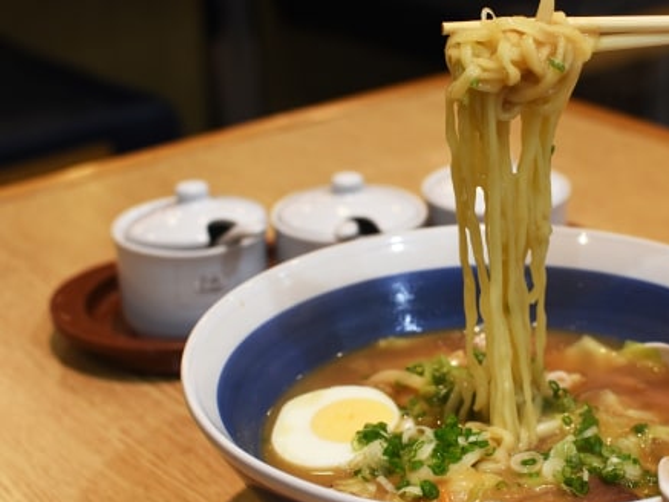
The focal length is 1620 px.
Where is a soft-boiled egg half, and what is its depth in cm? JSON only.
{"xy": [329, 424], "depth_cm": 61.3}
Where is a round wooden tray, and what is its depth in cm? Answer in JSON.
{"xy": [109, 325], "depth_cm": 74.0}
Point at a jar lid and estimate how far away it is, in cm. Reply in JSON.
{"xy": [348, 210], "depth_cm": 76.7}
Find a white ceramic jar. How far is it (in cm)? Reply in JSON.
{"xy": [186, 256], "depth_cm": 71.5}
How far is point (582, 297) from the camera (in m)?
0.67
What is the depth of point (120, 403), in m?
0.68
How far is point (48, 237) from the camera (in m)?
0.83
